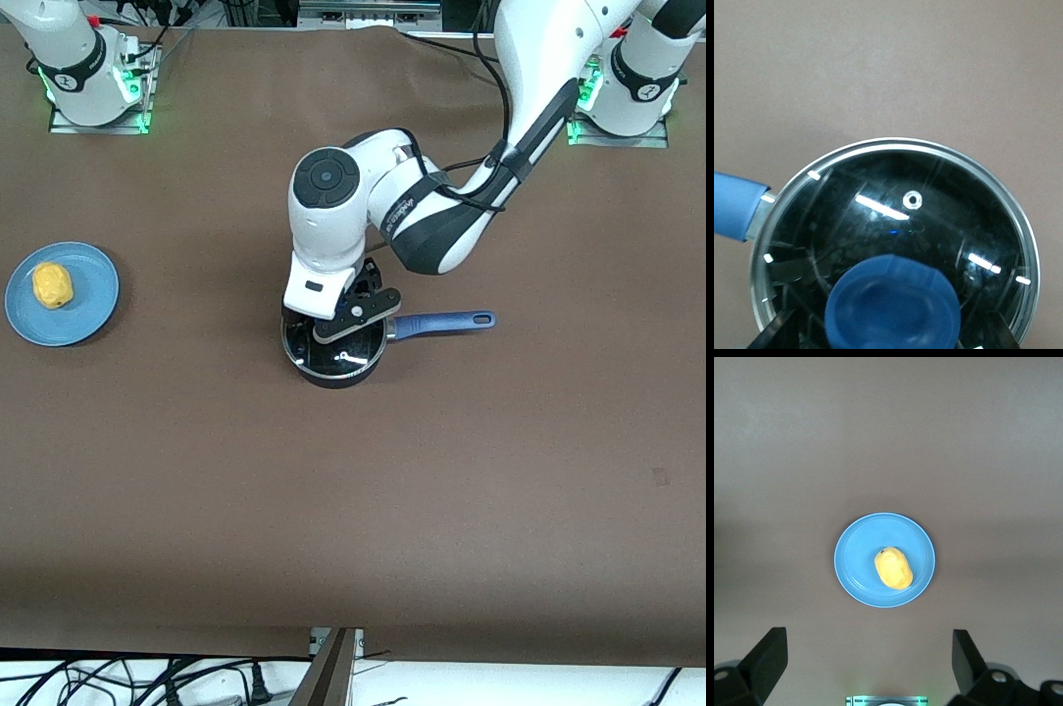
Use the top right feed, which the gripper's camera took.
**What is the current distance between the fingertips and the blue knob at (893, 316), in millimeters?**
16

